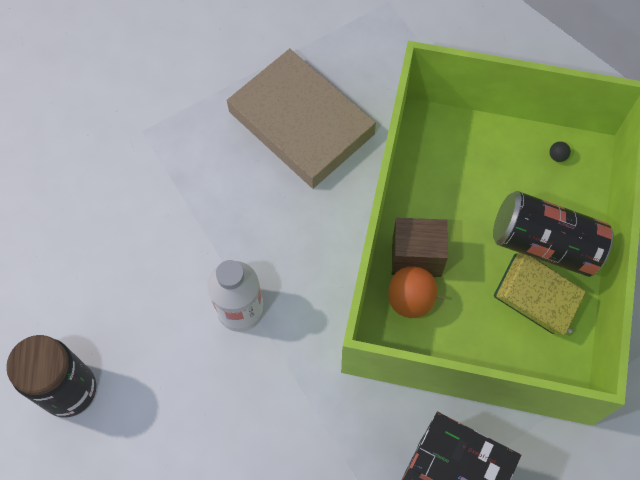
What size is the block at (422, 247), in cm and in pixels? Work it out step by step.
True size ≈ 6.5 cm
Opposite edges: (392, 247), (447, 247)
Apparent size = 447 − 392 = 55 px
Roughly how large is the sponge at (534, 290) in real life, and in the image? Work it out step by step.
True size ≈ 9.6 cm
Opposite edges: (505, 272), (574, 315)
Apparent size = √((574 − 505)² + (315 − 272)²) = 81 px
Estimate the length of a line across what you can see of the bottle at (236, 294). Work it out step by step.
True size ≈ 5.5 cm
Opposite edges: (212, 301), (260, 289)
Apparent size = √((260 − 212)² + (301 − 289)²) = 49 px
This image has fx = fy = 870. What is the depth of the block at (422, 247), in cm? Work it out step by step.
Distance = focal length × true size ÷ apparent size = 870 × 6.5 ÷ 55 = 102.8 cm
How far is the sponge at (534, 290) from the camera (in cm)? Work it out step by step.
Distance = focal length × true size ÷ apparent size = 870 × 9.6 ÷ 81 = 103.1 cm
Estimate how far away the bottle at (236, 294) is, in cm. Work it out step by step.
Distance = focal length × true size ÷ apparent size = 870 × 5.5 ÷ 49 = 97.7 cm
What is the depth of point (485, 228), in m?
1.11
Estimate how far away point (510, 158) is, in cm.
114.9
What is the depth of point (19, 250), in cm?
111.0
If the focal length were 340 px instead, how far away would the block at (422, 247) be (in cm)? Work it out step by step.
Distance = focal length × true size ÷ apparent size = 340 × 6.5 ÷ 55 = 40.2 cm
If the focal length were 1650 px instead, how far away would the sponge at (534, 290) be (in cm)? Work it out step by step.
Distance = focal length × true size ÷ apparent size = 1650 × 9.6 ÷ 81 = 195.6 cm
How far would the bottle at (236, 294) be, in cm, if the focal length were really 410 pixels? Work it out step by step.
Distance = focal length × true size ÷ apparent size = 410 × 5.5 ÷ 49 = 46.0 cm
